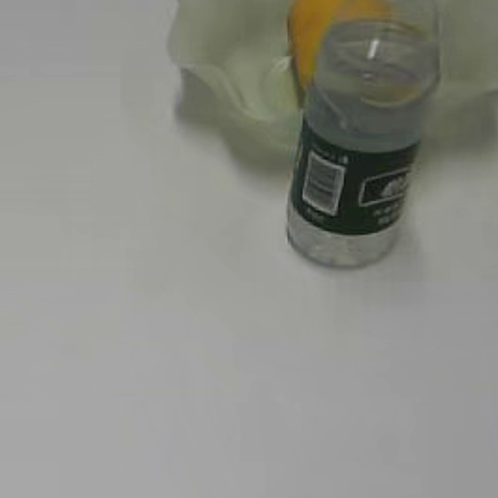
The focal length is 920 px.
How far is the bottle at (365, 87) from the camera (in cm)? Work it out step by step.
Actual span ~ 5.2 cm
Edge pixels: (316, 74), (428, 104)
Span in pixels = sqrt((428 - 316)**2 + (104 - 74)**2) = 116 px
Distance from the camera = focal length * actual span / span in pixels = 920 * 5.2 / 116 = 41.2 cm
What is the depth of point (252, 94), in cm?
59.0
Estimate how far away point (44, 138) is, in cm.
56.7
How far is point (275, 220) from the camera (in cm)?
51.2
